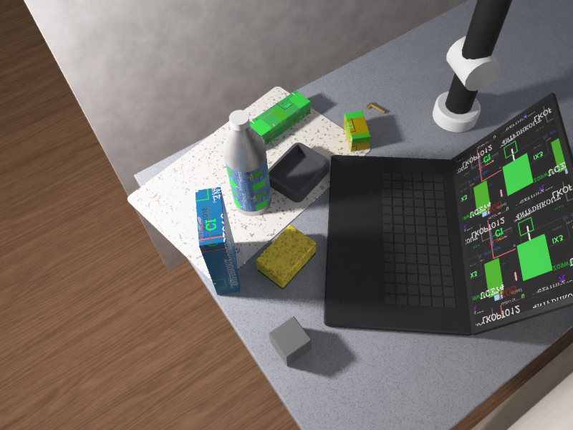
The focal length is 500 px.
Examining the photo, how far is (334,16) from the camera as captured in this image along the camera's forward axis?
1.43 m

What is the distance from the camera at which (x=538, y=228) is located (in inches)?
29.02

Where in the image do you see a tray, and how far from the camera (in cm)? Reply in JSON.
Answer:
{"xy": [298, 172], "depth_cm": 96.8}

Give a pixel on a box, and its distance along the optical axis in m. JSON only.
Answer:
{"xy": [216, 240], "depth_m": 0.701}

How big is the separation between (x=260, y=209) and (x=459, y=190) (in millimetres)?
361

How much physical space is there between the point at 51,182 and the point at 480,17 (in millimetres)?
1831

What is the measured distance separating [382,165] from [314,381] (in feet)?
1.38

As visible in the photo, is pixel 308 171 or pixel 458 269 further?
pixel 308 171

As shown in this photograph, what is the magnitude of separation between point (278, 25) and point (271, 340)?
883 millimetres

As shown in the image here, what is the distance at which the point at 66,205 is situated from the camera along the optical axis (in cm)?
203.5

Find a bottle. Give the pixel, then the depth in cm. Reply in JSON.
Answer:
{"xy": [247, 166], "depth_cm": 79.9}

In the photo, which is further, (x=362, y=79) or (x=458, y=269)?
(x=362, y=79)

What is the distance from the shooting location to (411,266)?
842 millimetres

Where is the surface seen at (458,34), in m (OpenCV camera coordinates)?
(0.400, -0.420, 1.172)

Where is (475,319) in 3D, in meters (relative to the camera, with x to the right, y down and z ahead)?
(0.292, 0.161, 0.781)

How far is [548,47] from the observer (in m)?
1.14

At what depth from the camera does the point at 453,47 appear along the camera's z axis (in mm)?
915

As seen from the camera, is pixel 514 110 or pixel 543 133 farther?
pixel 514 110

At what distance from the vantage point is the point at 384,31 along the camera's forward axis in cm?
160.6

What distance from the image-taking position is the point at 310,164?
3.207ft
